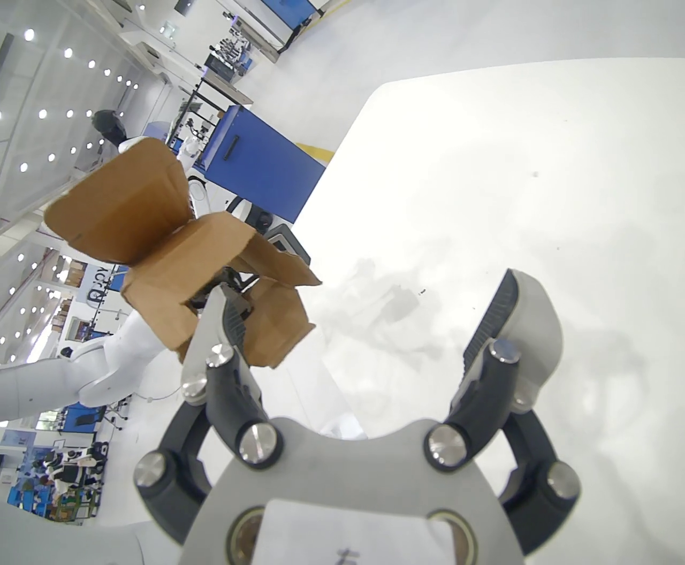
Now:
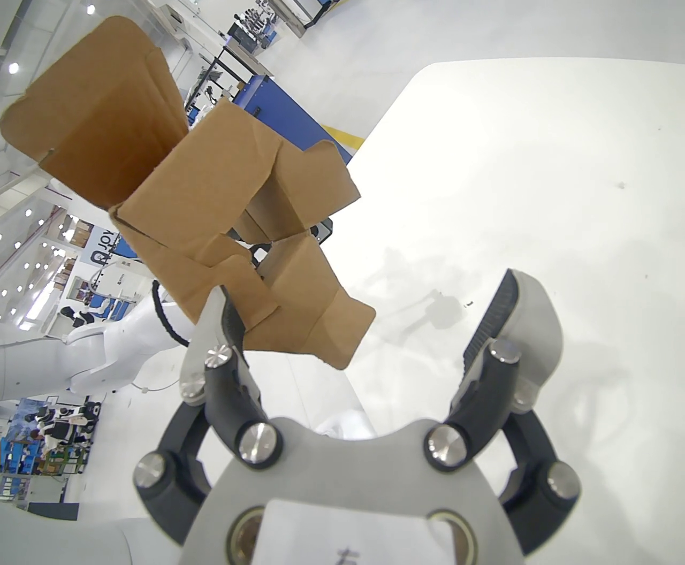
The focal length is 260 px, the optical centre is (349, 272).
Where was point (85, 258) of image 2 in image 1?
[81, 298]
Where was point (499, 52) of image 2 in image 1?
[458, 60]
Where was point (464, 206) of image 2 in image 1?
[414, 209]
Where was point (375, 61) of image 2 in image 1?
[346, 80]
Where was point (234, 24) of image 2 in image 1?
[210, 55]
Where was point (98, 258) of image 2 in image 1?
[94, 296]
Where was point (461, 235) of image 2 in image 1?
[413, 235]
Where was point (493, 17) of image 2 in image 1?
[450, 28]
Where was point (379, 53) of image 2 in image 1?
[349, 71]
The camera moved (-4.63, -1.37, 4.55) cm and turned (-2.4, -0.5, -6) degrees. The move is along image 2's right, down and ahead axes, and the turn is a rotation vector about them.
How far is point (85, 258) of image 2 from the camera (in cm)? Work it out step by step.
Match in image 1: (81, 298)
Lens distortion: too large to triangulate
Depth by eye ≈ 406.7 cm
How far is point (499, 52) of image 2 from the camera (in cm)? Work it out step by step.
Match in image 1: (458, 60)
Lens distortion: too large to triangulate
Depth by eye ≈ 143.6 cm
